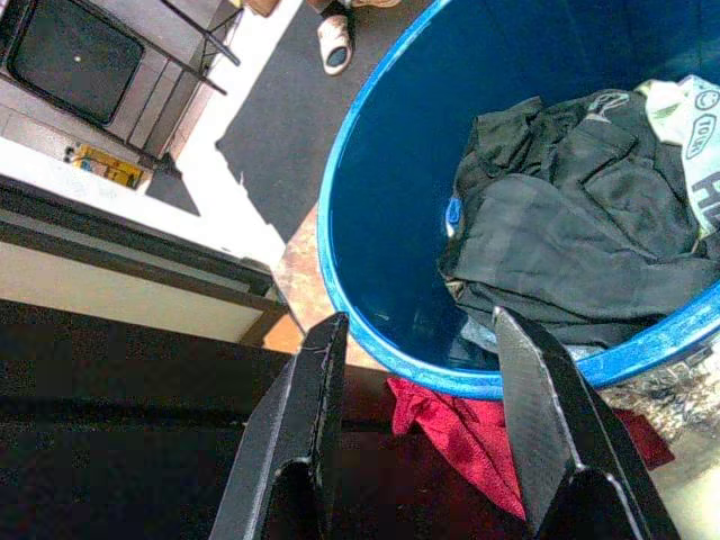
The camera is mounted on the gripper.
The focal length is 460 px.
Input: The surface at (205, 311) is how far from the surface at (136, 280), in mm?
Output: 172 mm
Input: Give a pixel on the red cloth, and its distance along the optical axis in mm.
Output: (450, 423), 431 mm
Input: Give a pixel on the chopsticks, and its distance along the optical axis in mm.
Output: not in the image
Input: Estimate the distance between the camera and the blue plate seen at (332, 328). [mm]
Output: not visible
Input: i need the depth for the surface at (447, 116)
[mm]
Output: 414 mm
